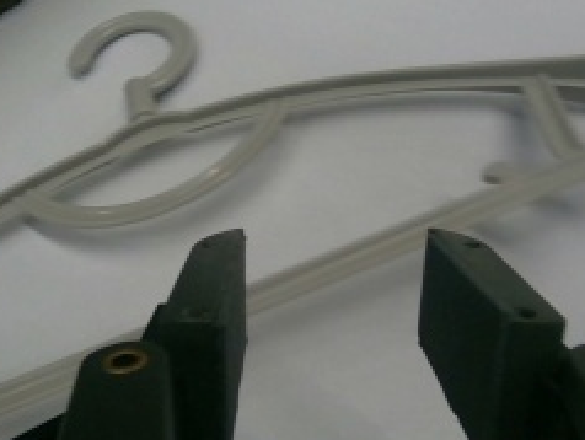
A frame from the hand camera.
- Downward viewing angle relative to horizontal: 61 deg
